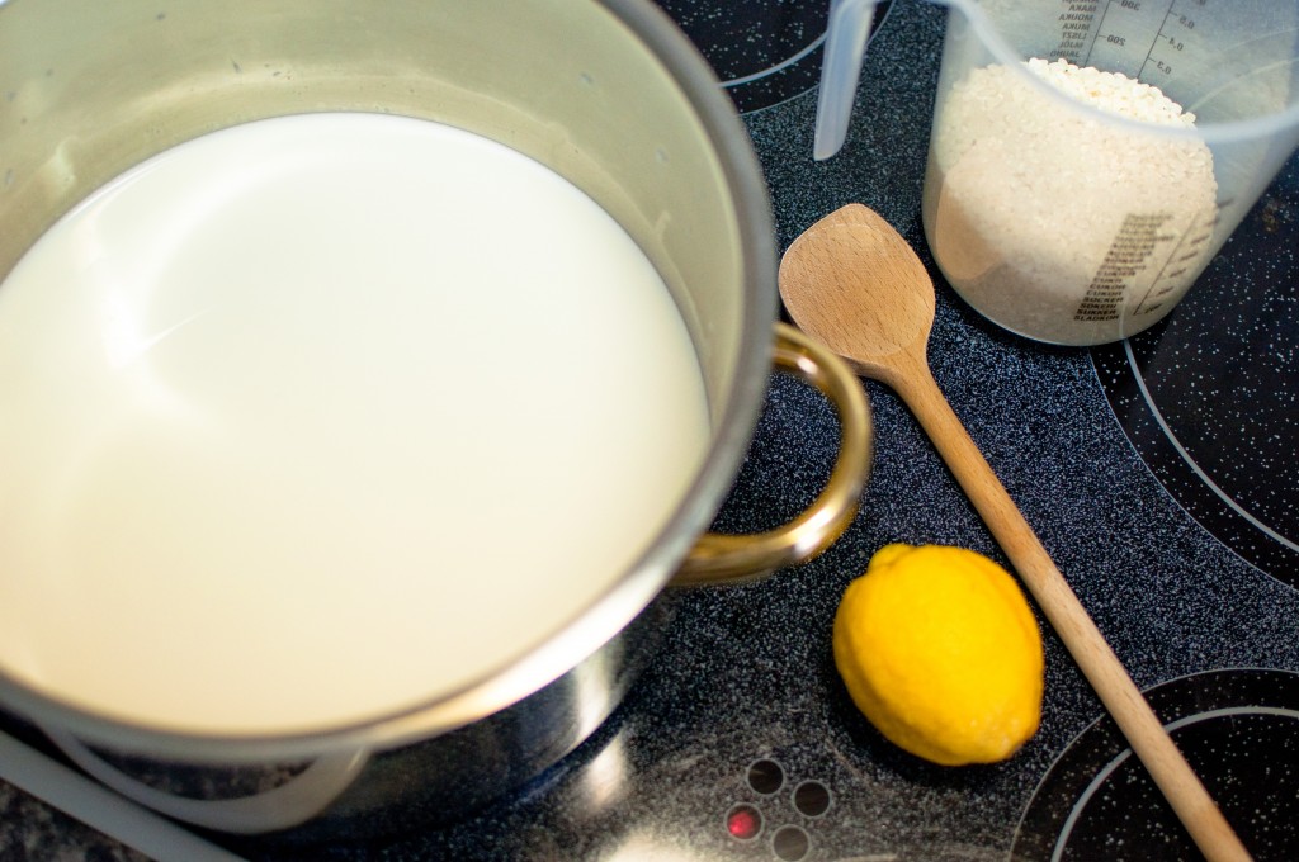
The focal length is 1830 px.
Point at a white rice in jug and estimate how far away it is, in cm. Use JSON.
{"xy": [1068, 202], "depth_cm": 65.9}
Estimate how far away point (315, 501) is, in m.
0.650
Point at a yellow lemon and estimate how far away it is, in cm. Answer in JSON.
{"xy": [940, 653], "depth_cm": 60.6}
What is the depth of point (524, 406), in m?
0.670
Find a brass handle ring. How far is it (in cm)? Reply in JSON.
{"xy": [825, 506], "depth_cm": 53.7}
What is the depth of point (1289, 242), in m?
0.751
